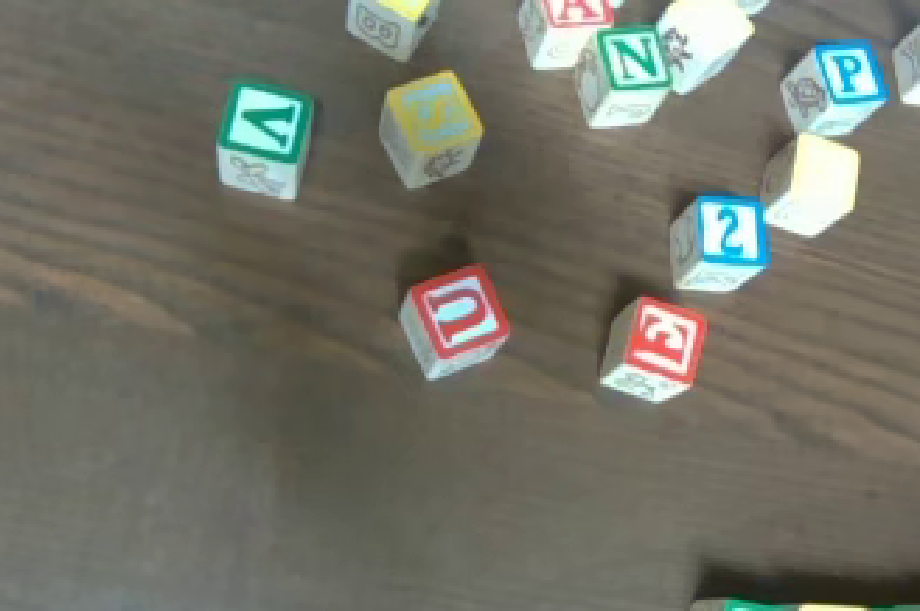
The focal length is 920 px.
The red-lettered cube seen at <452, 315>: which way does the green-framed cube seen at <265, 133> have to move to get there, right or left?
Right.

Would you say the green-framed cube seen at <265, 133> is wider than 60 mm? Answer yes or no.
No.

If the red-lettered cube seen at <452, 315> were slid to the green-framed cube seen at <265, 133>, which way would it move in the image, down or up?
Up.

